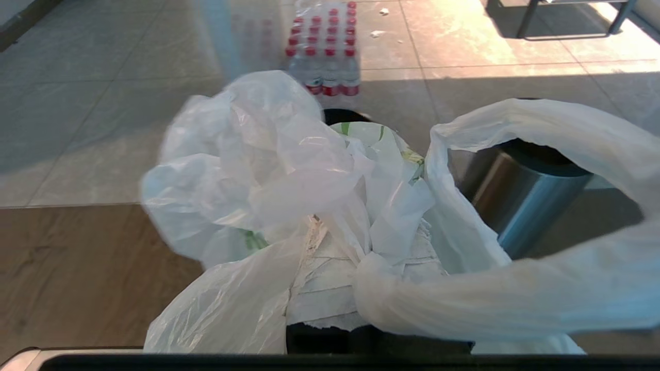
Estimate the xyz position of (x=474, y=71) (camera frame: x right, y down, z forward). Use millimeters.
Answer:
(563, -459, 1292)

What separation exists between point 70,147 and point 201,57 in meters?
0.62

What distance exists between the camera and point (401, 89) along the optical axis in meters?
1.23

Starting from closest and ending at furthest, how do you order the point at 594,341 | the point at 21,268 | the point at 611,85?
the point at 594,341 < the point at 21,268 < the point at 611,85

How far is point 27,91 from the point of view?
129.9 cm

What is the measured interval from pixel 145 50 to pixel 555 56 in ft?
5.76

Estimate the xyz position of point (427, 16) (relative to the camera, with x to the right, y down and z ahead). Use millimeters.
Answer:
(462, -824, 1581)

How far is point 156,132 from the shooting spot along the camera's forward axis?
1.13m

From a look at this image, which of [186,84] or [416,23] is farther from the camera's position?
[416,23]

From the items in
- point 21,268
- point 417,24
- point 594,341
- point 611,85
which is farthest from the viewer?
point 417,24

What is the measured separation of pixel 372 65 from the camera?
133.2 cm

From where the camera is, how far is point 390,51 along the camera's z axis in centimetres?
139.4

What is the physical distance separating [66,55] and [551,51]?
82.68 inches

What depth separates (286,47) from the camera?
3.475ft

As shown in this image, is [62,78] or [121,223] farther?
[62,78]

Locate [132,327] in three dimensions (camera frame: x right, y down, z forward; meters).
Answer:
(-0.438, 0.308, 0.732)

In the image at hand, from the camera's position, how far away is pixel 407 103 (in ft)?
3.86

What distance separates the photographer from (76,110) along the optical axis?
3.987 ft

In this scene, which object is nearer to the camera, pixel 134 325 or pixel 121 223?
pixel 134 325

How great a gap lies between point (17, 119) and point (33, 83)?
0.788 feet

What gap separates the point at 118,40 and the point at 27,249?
1102 millimetres

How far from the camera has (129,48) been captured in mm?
1484

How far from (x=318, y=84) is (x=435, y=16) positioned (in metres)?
0.88
